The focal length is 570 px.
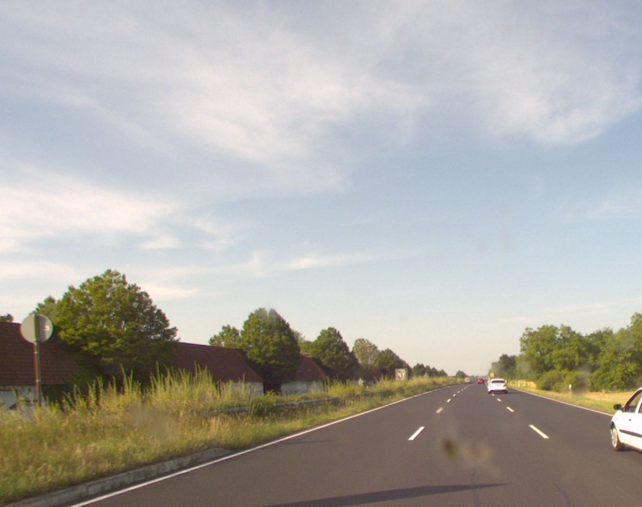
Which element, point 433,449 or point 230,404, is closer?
point 433,449

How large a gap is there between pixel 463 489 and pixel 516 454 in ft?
12.9

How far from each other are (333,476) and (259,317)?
69085 mm

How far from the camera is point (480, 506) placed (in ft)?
20.2

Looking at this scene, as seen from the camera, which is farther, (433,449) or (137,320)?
(137,320)

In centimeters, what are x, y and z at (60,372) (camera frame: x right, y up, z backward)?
(-1670, -812, -4261)

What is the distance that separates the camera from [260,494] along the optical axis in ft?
26.1

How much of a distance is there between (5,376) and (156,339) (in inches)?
427

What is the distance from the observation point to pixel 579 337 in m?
71.5

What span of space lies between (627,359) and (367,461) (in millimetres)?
59248

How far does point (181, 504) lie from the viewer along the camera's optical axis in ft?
24.6

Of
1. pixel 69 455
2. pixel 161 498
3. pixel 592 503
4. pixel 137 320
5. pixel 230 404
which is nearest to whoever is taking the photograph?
pixel 592 503

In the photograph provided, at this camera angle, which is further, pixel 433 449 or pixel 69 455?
pixel 433 449

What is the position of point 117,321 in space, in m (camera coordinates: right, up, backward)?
(-14.22, -5.26, -46.76)

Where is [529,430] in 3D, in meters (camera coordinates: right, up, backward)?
(5.85, -4.83, -14.98)

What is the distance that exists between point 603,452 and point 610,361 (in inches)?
2216

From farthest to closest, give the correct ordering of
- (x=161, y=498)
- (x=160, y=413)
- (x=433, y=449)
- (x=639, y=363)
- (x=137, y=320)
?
(x=639, y=363) > (x=137, y=320) > (x=160, y=413) > (x=433, y=449) > (x=161, y=498)

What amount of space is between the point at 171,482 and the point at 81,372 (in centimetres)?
3820

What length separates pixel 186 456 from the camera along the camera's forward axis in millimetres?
11395

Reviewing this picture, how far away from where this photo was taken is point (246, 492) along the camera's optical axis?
812 cm

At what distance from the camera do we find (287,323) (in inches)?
3067

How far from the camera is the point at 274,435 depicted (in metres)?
16.2

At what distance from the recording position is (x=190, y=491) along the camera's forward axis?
8413 mm
